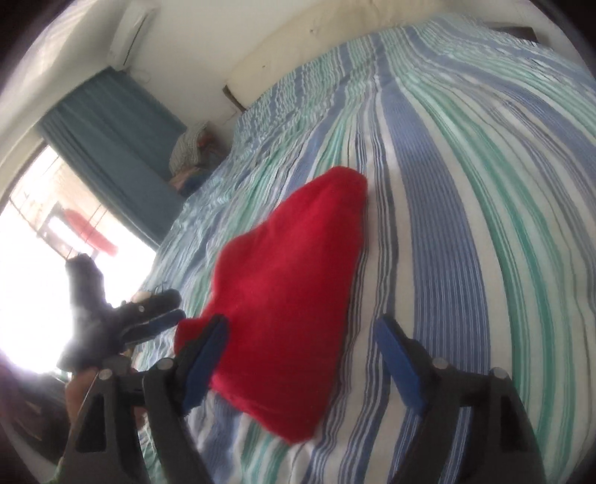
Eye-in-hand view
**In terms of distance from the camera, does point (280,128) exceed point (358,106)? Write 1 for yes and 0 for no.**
1

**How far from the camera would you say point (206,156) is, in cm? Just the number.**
187.5

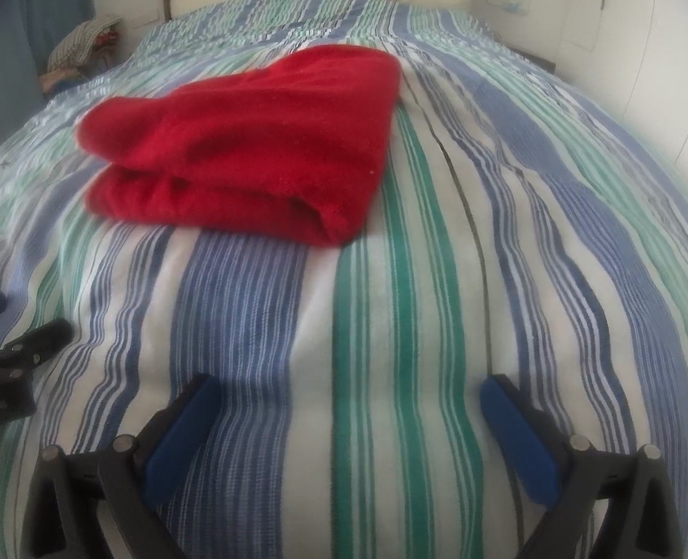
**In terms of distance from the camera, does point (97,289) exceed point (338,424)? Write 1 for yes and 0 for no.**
1

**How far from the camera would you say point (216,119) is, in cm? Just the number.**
12.0

